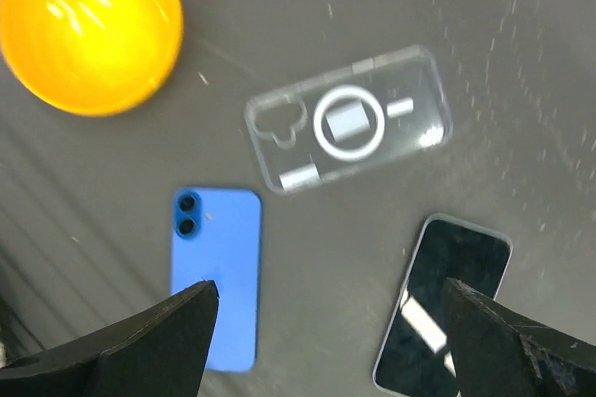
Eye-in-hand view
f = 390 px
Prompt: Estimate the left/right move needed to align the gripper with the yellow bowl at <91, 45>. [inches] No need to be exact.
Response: 7 in left

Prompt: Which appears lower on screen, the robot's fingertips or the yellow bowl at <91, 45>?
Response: the robot's fingertips

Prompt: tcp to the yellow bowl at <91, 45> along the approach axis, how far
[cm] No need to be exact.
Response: 22 cm

